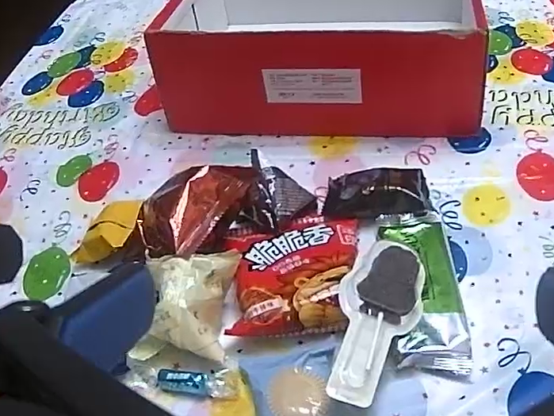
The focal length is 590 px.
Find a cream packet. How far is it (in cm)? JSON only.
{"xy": [192, 299], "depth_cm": 34.2}
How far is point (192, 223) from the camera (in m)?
0.376
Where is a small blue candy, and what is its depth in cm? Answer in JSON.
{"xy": [184, 380], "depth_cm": 32.6}
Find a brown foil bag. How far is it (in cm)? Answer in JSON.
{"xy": [192, 212], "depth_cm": 37.9}
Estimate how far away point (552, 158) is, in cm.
47.5
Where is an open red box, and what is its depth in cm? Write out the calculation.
Pixel: (319, 85)
Edge pixels: (144, 34), (487, 34)
Apparent size = 487 - 144 = 343 px
True size: about 27.7 cm
Distance = focal length * true size / apparent size = 590 * 27.7 / 343 = 47.6 cm
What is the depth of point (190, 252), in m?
0.362
